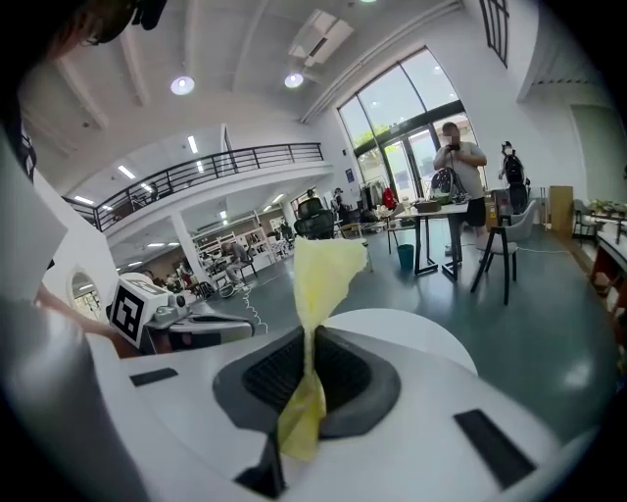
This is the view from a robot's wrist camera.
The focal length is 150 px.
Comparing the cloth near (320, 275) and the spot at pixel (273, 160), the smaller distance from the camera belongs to the cloth near (320, 275).
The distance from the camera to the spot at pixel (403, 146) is 3.19 m.
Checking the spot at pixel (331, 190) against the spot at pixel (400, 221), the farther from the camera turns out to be the spot at pixel (331, 190).
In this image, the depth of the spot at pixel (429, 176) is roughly 3.01 m.
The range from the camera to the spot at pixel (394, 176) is 3.83 m.
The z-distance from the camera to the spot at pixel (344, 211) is 4.73 m.
